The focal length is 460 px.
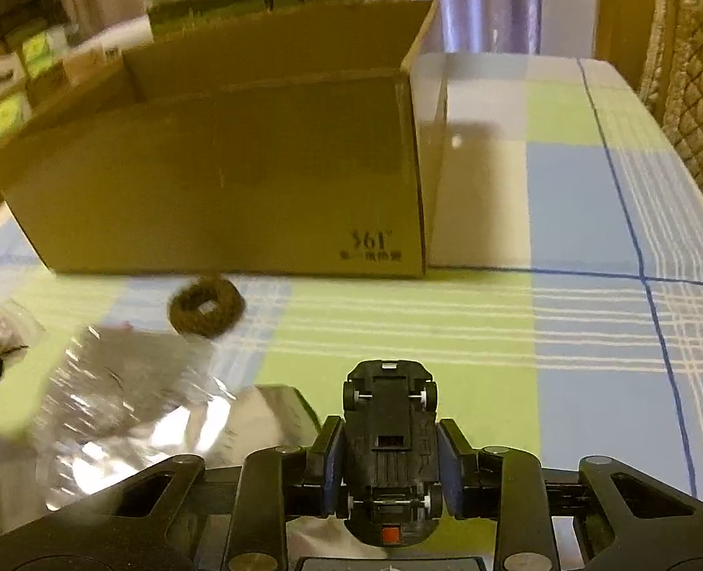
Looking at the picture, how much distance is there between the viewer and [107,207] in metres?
0.289

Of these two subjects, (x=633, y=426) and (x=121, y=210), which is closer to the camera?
(x=633, y=426)

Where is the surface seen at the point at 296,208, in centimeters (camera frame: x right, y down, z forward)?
(-3.1, -4.3, 26.2)

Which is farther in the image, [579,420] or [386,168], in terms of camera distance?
[386,168]

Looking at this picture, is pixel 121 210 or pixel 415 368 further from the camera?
pixel 121 210

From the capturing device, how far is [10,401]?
262 millimetres

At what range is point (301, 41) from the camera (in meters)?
0.386

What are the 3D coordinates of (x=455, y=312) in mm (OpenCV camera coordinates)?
(59, 15, 260)

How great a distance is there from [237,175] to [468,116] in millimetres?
281

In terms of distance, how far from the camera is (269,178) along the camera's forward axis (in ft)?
0.820

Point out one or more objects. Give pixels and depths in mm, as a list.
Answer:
- hard black toy car [391,447]: 125 mm

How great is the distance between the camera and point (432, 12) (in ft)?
0.977

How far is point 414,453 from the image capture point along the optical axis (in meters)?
0.124

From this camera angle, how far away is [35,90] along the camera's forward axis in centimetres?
97.7

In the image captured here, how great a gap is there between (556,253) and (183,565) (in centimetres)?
28.3

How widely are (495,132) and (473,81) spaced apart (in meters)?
0.144

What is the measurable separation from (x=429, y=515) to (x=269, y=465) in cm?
5.2

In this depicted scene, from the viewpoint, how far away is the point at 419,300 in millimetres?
272
